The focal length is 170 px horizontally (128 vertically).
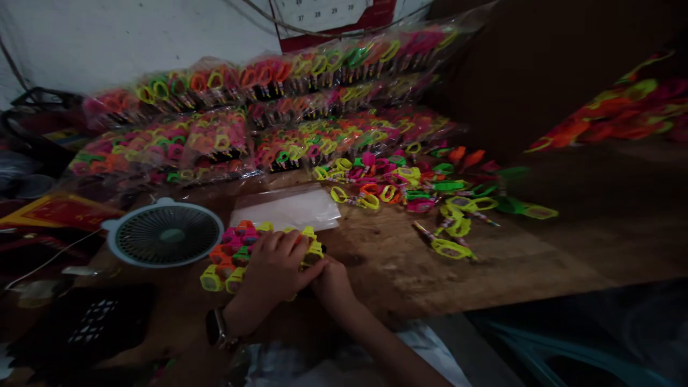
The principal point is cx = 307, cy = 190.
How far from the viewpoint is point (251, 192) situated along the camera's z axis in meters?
0.52

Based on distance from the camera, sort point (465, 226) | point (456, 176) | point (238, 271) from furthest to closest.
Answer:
point (456, 176), point (465, 226), point (238, 271)

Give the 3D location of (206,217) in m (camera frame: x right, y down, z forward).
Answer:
(-0.230, 0.082, 0.380)

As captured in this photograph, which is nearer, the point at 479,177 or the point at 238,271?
the point at 238,271

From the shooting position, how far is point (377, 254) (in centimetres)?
34.6

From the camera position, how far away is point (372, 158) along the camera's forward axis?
490 millimetres

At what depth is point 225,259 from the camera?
0.28 m

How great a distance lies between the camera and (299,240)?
0.25 metres

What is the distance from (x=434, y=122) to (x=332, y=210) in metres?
0.46

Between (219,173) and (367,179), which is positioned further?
(219,173)

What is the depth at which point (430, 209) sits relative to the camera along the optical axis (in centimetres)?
39.8

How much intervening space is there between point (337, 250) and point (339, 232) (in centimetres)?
5.3

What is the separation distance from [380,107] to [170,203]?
2.454ft

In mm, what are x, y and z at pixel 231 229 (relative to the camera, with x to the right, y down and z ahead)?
(-148, 100, 327)

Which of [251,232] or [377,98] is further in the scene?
[377,98]

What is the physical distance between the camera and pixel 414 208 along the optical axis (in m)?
0.39

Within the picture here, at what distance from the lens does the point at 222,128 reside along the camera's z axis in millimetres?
417

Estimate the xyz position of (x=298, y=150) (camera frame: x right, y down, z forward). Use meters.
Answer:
(-0.026, -0.164, 0.508)

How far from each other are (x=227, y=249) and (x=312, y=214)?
0.686 feet

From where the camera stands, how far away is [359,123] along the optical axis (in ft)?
1.79

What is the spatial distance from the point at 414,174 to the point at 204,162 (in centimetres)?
60.8

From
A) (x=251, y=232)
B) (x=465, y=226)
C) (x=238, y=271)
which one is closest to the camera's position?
(x=238, y=271)

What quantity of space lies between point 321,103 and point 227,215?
567 mm
